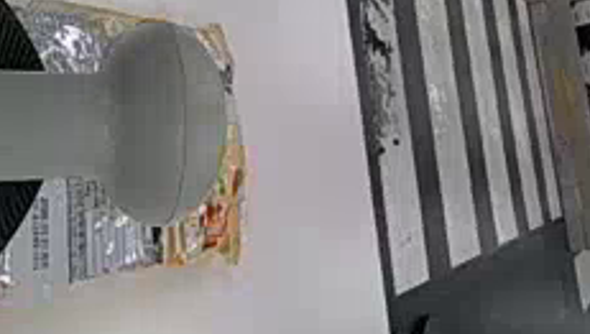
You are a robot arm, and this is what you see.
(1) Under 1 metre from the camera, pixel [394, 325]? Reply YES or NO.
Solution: NO.
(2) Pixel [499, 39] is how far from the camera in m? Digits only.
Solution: 4.80
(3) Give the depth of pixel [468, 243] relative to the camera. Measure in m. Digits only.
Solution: 3.45
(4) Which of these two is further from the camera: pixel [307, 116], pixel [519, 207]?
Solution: pixel [519, 207]
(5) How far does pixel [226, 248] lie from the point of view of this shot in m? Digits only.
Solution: 0.41
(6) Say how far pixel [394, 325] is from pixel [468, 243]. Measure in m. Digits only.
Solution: 1.13
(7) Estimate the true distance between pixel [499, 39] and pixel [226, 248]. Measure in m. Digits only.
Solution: 4.85
